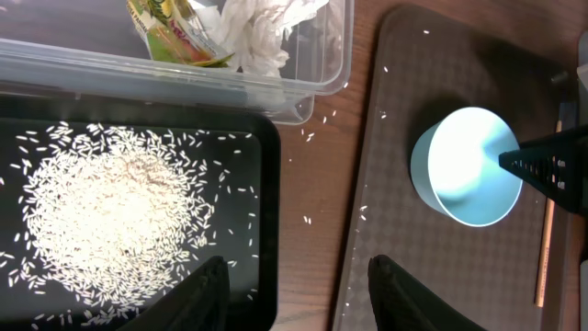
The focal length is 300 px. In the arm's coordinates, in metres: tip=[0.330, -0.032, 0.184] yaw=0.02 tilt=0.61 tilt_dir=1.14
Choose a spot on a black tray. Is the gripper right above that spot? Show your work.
Black tray: at (28, 113)
Going straight down, the gripper lands at: (236, 218)
Error right in the image ≈ -0.165 m
Error up in the image ≈ 0.084 m
Image right, in the arm's axes = (cos(yaw), sin(yaw)) = (cos(0.02), sin(0.02)) = (1.000, 0.020)
Image up, in the arm's axes = (-sin(yaw), cos(yaw)) = (-0.020, 1.000)
Move = error right * image right + error up * image up = -0.165 * (1.000, 0.020) + 0.084 * (-0.020, 1.000) = (-0.167, 0.081) m
Goal = tip + move = (0.330, -0.032) + (-0.167, 0.081) = (0.163, 0.049) m
Length of the move = sqrt((-0.167)^2 + 0.081^2) = 0.186 m
Lined up (within 0.02 m)? 0.186 >= 0.02, so no
